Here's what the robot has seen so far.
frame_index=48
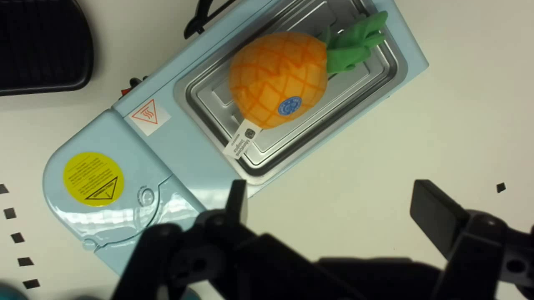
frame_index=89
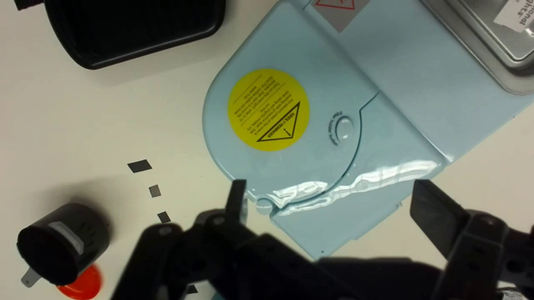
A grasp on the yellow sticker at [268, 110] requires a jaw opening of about 0.064 metres.
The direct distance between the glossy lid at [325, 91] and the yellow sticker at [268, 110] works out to 0.045 metres.
